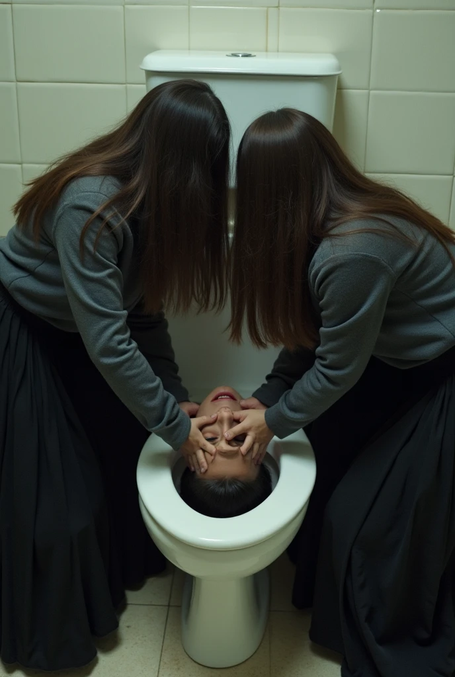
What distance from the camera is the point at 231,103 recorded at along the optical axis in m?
1.31

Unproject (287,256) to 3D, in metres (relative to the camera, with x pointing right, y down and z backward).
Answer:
(0.09, -0.12, -1.02)

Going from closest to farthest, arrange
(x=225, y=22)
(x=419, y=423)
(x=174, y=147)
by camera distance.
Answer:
(x=174, y=147)
(x=419, y=423)
(x=225, y=22)

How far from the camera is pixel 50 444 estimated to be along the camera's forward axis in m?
1.16

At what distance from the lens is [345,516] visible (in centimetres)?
119

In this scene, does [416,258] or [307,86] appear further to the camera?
[307,86]

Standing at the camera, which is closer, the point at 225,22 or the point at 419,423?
the point at 419,423

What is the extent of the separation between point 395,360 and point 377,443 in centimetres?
16

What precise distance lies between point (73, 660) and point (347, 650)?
48cm

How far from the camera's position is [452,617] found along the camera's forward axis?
1194 mm

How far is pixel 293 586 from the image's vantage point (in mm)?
1400

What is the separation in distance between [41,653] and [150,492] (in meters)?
0.39

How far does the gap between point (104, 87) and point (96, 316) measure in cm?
70

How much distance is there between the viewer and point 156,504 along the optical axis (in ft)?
3.52

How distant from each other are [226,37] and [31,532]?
1056 millimetres

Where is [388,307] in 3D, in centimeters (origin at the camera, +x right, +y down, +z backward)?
(26, -5, -108)

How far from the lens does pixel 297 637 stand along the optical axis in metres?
1.32

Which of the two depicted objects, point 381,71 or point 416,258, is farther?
point 381,71

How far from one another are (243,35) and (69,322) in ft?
2.39

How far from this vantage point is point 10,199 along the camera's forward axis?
5.20ft

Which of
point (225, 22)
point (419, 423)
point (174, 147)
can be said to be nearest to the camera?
point (174, 147)

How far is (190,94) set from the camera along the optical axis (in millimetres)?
980

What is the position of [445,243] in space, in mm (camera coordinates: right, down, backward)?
(344, -150, -1069)
